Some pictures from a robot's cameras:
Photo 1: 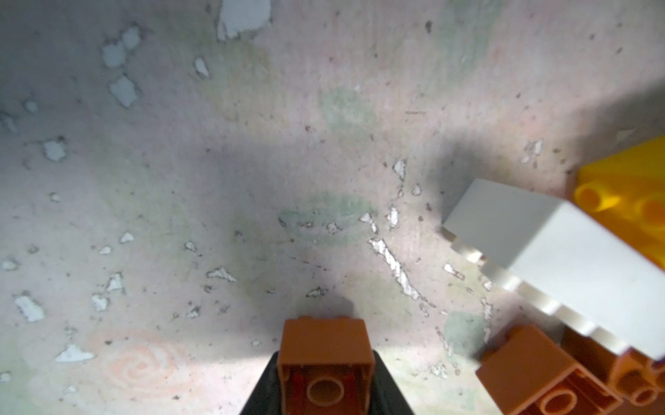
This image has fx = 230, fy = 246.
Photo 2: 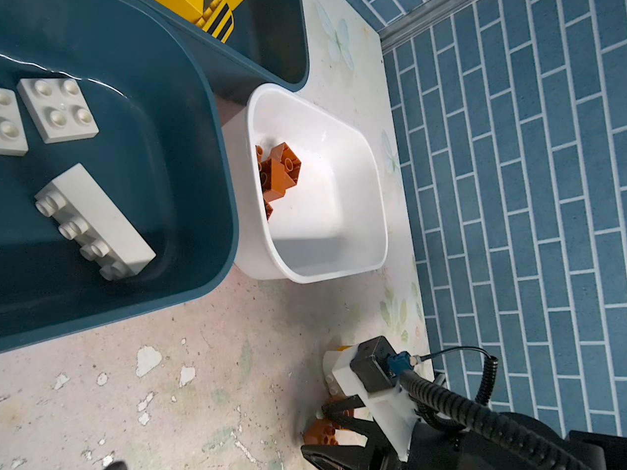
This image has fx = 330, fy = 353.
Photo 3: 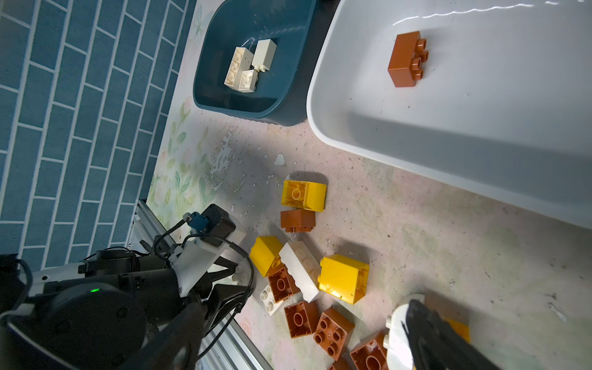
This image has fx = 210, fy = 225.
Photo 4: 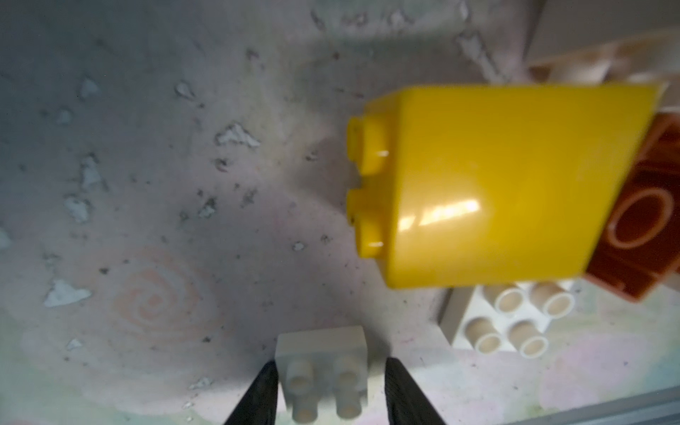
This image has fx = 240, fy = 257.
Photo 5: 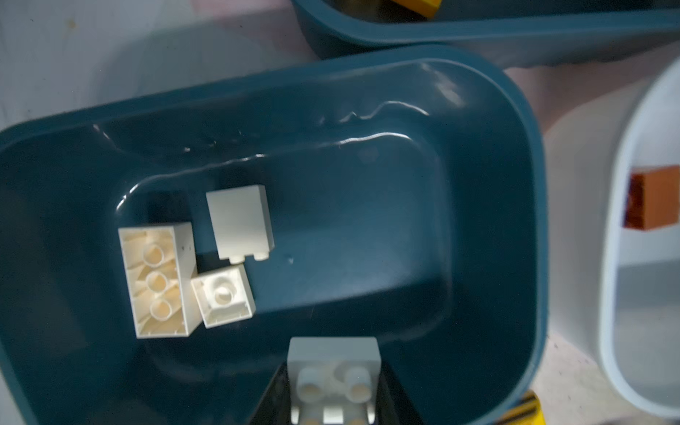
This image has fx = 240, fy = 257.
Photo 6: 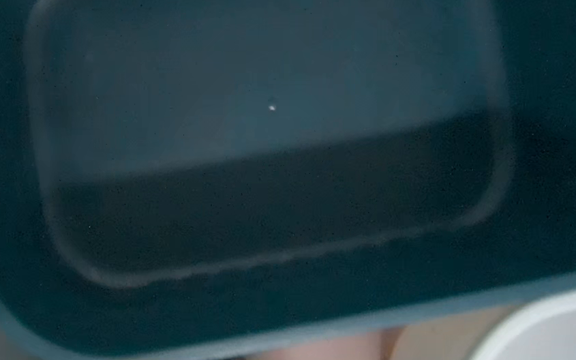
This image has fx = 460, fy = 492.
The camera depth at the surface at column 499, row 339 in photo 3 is 15.6 cm.
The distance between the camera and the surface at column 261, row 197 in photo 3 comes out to 32.8 cm.
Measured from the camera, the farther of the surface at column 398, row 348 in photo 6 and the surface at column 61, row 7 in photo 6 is the surface at column 398, row 348 in photo 6.
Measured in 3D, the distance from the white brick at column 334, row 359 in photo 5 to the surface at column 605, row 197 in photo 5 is 13.2 cm.
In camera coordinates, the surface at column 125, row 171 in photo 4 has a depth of 6.5 cm.
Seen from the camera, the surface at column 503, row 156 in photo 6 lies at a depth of 24.6 cm.
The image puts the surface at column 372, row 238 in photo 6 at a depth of 22.8 cm.
